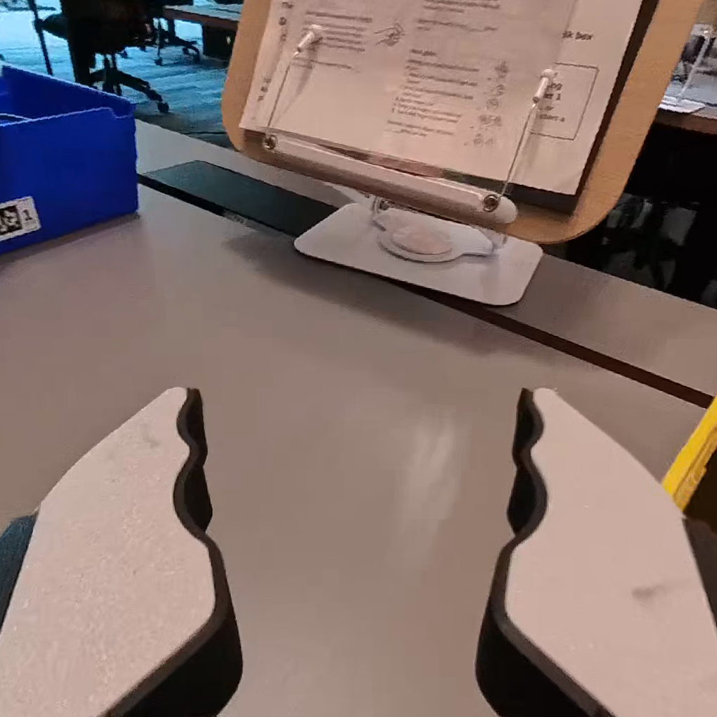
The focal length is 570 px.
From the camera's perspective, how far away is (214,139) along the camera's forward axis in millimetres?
3508

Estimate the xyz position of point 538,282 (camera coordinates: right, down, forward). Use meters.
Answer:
(0.174, -0.068, 0.557)

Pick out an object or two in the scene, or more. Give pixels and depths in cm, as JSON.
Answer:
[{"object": "bare grey tabletop", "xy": [49, 407], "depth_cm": 35.3}, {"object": "document stand", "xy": [452, 4], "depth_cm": 44.0}]

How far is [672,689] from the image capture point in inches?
2.37

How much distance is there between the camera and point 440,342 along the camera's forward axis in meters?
0.452

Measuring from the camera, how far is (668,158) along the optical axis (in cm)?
159.4

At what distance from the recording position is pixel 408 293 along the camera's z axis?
520 millimetres

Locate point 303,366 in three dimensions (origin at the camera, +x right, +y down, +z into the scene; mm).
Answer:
(-39, 9, 412)

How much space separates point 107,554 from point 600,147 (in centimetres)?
41.2

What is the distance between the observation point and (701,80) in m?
1.811

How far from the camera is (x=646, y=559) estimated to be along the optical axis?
0.078 metres

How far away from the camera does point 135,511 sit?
87 mm
